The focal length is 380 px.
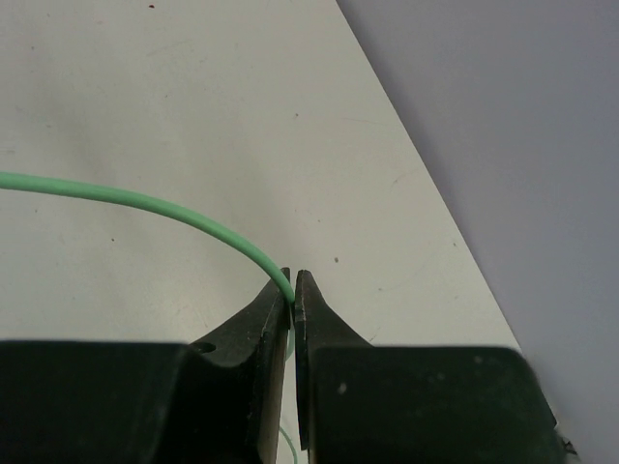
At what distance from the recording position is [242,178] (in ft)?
1.536

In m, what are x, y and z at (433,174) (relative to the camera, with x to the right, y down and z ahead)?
(0.194, -0.099, 0.593)

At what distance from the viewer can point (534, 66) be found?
41.7cm

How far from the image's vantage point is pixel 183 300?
0.409m

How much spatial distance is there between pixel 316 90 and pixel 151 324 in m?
0.381

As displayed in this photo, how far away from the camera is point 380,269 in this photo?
0.513 meters

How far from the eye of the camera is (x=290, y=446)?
0.073 meters

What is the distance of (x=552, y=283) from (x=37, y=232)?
2.009 ft

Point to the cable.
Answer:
(145,201)

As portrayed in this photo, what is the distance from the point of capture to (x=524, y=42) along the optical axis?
1.362 feet

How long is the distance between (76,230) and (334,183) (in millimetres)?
310

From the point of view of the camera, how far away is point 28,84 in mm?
401

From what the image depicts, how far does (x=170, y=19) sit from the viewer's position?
483 mm

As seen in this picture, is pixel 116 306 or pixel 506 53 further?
pixel 506 53

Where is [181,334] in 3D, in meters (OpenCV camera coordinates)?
(-0.136, 0.103, 0.400)

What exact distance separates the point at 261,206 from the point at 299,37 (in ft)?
0.899

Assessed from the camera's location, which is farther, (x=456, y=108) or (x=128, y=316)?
(x=456, y=108)

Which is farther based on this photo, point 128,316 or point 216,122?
point 216,122
